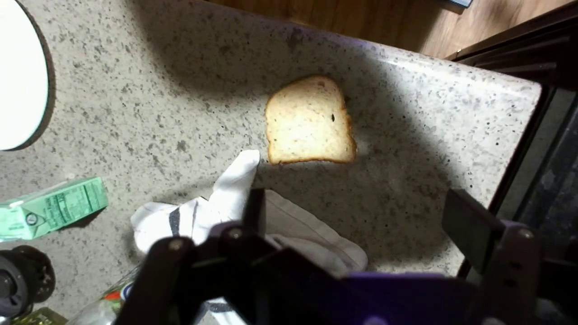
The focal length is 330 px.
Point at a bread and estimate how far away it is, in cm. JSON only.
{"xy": [305, 113], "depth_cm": 34.0}
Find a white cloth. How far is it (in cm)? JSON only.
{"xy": [161, 220], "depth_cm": 38.9}
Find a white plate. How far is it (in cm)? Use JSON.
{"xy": [23, 60], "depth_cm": 42.7}
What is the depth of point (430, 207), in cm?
33.8
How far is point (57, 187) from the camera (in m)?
0.424
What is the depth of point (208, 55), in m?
0.372
